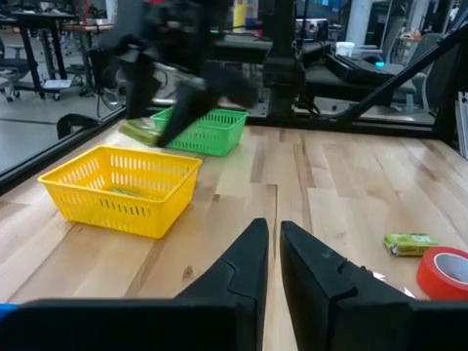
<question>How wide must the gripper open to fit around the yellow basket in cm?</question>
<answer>17.0</answer>
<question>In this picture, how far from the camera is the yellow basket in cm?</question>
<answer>43.1</answer>
